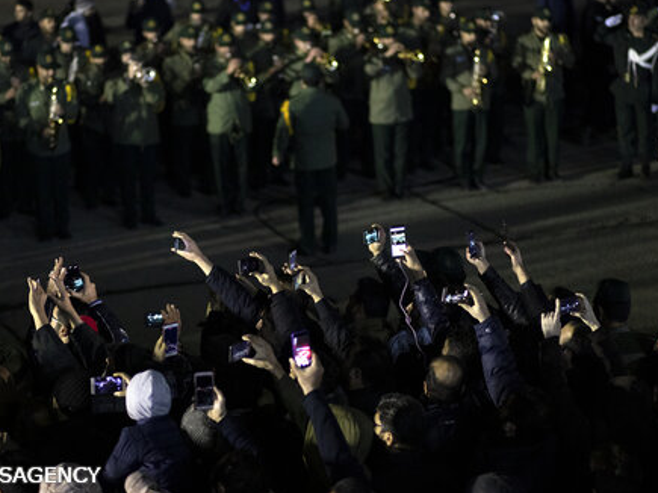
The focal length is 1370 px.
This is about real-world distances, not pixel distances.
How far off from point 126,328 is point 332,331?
12.8 feet

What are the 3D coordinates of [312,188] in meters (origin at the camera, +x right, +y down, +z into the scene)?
(-0.16, -0.57, 13.43)

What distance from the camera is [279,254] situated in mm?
13571

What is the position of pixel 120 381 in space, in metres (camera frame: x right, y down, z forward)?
(-1.10, 0.72, 7.22)

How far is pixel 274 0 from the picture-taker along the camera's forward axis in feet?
62.7

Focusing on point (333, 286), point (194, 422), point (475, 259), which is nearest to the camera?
point (194, 422)

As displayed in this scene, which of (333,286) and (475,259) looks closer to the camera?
(475,259)

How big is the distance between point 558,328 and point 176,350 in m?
2.22

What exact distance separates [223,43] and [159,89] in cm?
87

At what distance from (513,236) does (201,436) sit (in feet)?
25.6

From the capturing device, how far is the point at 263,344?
710 cm

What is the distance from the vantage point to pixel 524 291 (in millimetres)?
8829

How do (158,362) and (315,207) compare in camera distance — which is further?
(315,207)

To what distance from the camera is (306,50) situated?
14401mm

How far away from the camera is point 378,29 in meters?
15.1

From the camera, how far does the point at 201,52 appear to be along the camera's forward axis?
1526 cm

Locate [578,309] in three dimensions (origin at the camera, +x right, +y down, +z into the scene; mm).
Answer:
(1544, 388, 8526)

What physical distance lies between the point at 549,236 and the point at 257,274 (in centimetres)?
623

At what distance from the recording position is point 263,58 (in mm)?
15494

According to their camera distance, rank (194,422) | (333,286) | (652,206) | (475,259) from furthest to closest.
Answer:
1. (652,206)
2. (333,286)
3. (475,259)
4. (194,422)

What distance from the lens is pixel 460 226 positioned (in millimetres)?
14385

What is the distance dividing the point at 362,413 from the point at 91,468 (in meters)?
1.38
